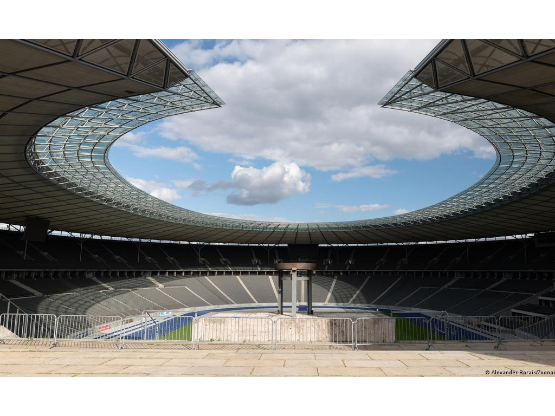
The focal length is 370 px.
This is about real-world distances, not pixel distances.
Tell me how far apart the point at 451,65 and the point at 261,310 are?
42.3 metres

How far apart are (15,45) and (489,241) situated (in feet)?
225

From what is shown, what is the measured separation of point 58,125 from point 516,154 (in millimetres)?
29559

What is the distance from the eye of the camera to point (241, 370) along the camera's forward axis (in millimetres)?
10047

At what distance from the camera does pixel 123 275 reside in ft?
200

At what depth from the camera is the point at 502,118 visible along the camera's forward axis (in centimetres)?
2098

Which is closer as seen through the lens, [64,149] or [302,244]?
[64,149]

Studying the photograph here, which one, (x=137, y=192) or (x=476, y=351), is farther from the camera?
(x=137, y=192)

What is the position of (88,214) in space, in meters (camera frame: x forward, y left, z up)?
(42.75, 21.68, -0.78)

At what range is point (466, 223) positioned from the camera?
48375 mm

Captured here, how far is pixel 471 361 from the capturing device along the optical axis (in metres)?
11.1

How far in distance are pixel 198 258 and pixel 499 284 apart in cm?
4977

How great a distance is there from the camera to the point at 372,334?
70.1 ft

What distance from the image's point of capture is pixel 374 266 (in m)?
70.9

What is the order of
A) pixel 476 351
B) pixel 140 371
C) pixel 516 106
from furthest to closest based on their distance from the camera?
1. pixel 516 106
2. pixel 476 351
3. pixel 140 371

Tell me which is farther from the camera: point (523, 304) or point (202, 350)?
point (523, 304)

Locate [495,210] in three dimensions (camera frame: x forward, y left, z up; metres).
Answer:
(39.94, -23.32, -0.32)

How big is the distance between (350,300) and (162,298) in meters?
29.9

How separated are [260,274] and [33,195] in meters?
45.7

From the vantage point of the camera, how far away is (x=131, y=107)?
2084 cm

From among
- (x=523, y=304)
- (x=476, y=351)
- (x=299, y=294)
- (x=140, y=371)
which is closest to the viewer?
(x=140, y=371)

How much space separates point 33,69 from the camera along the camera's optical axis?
42.7 ft

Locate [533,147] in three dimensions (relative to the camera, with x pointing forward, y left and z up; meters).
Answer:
(24.55, -16.83, 4.01)
